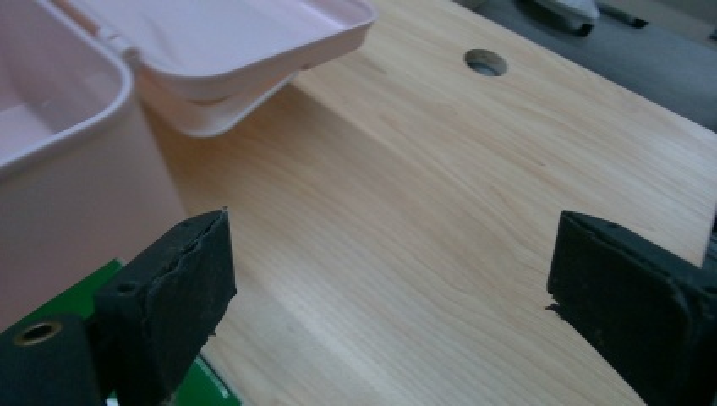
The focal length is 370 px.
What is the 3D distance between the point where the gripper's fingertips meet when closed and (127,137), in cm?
12.1

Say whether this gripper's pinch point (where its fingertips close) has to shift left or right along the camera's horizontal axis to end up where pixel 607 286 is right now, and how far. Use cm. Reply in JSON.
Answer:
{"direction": "right", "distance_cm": 4.2}

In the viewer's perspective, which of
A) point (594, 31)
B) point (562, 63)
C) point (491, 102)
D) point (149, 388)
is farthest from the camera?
point (594, 31)

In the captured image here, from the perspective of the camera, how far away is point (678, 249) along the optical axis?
0.289 metres

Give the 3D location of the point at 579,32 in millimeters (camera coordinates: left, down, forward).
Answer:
(-944, -724, 1556)

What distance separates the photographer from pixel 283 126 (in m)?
0.319

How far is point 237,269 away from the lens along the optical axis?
0.240 m

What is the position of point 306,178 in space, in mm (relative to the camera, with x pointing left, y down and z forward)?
(40, -19, 289)

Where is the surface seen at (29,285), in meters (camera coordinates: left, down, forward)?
(0.148, 0.037, 0.165)

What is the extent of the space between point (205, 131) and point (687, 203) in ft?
1.282

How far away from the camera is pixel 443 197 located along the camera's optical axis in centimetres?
29.3

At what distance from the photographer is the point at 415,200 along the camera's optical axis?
0.288 metres

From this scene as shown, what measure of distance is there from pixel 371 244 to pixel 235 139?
0.144m

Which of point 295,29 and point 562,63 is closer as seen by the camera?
point 295,29

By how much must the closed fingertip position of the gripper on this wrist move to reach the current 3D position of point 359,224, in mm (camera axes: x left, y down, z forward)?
(8, 9, 158)

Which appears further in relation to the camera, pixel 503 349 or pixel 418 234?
pixel 418 234

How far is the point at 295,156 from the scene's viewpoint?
0.985 feet

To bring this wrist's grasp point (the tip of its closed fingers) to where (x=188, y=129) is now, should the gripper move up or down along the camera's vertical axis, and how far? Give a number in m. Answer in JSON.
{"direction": "up", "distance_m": 0.046}

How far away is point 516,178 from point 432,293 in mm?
136

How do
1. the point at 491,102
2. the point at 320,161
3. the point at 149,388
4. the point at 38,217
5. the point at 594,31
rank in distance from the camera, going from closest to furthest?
the point at 149,388 → the point at 38,217 → the point at 320,161 → the point at 491,102 → the point at 594,31

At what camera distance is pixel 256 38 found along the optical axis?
250mm

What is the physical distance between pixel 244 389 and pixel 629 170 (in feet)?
1.193

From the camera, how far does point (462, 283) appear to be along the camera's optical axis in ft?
0.828

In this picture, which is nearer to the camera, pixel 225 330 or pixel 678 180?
pixel 225 330

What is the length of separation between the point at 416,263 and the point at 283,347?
104mm

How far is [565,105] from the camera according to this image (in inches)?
14.85

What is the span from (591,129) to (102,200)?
40.4 centimetres
